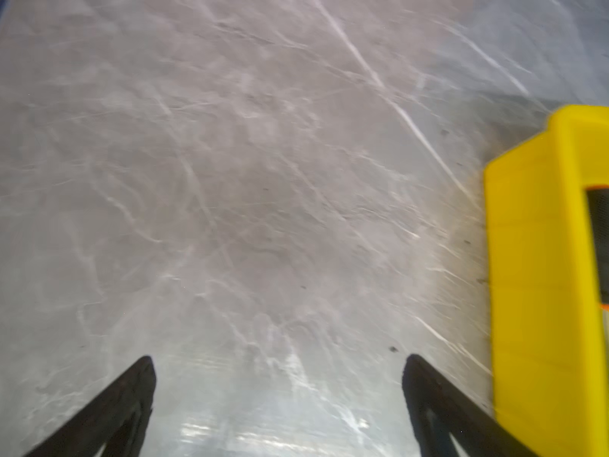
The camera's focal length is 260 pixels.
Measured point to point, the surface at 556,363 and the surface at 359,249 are 5.6 in apart.
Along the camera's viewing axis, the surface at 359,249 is 9.3 in out.
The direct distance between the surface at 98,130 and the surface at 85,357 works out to 7.4 in.
